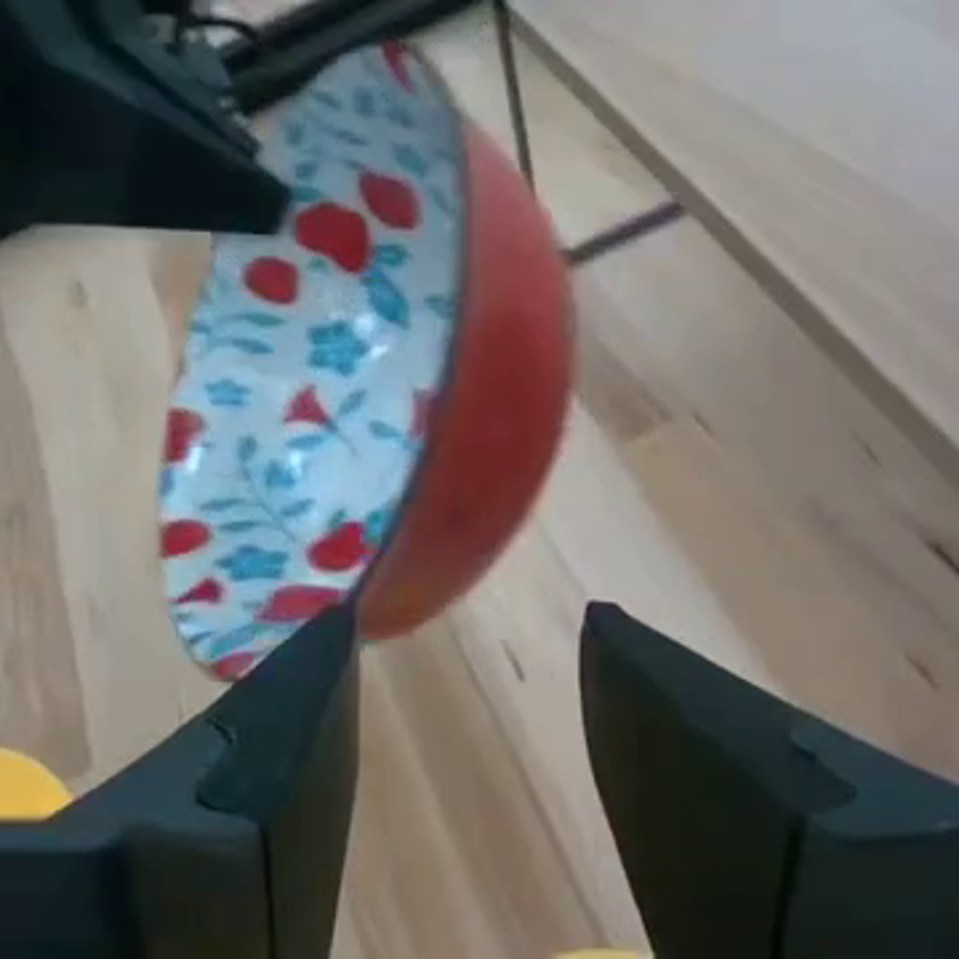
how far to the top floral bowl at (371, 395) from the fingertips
Approximately 9.8 centimetres.

